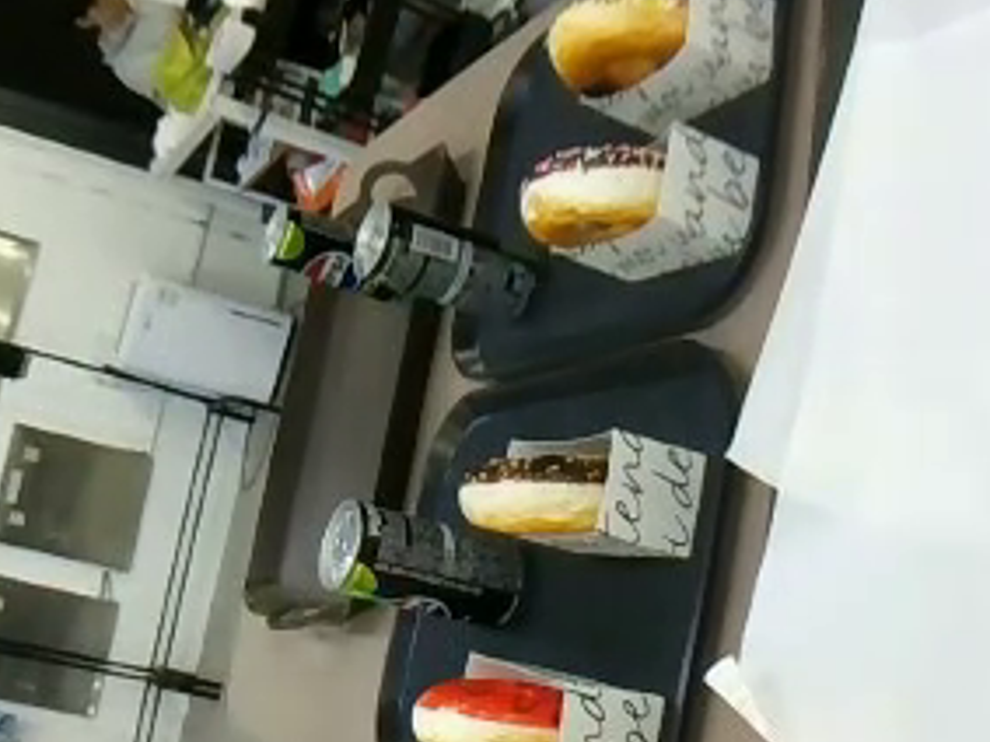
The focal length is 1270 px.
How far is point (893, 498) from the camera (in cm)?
45.2
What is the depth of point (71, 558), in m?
4.255
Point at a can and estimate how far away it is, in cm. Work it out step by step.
Pixel: (397, 558)
Edges: (322, 542), (521, 583)
Size in the image = sqrt((521 - 322)^2 + (583 - 542)^2) = 203 px
Actual size ≈ 12.0 cm
Distance = focal length * actual size / size in the image = 1270 * 12.0 / 203 = 75.1 cm
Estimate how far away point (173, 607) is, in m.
4.382
